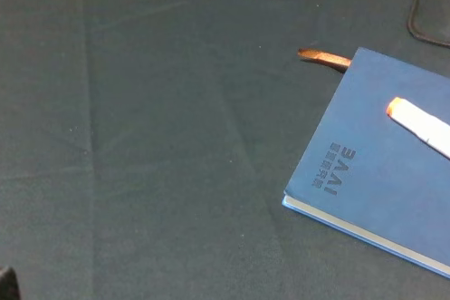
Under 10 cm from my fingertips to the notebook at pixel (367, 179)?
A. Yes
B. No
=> B
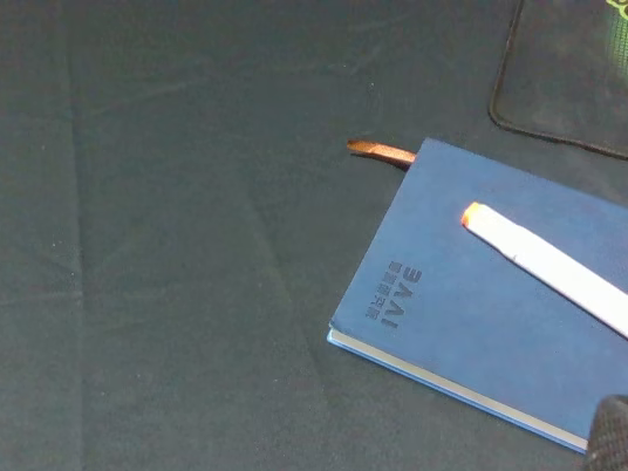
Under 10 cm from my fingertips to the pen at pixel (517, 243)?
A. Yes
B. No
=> B
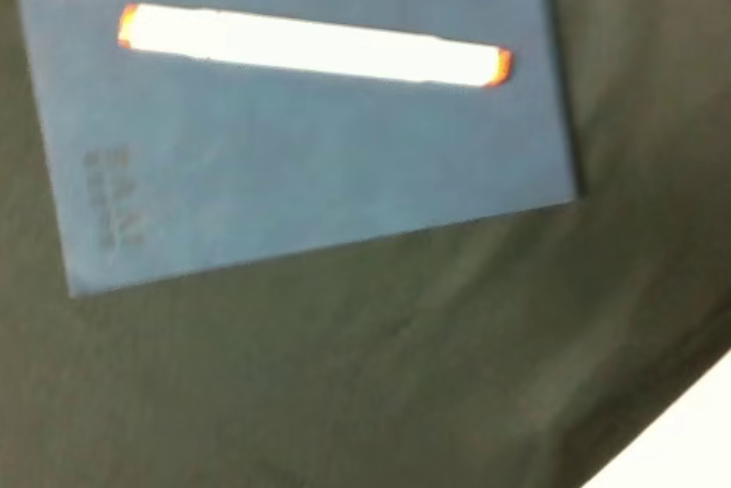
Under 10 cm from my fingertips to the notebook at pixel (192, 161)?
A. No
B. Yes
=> A
